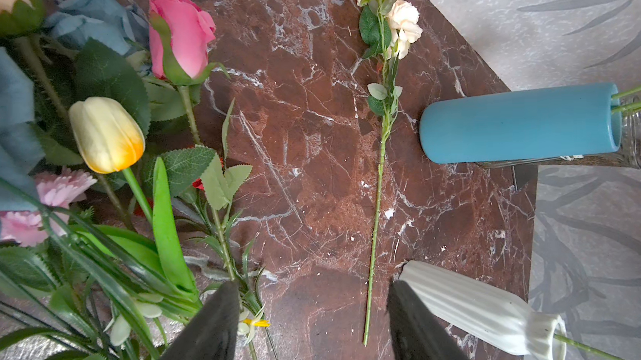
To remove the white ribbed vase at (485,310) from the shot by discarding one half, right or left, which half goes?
right
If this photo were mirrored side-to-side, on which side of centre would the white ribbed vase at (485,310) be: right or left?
left
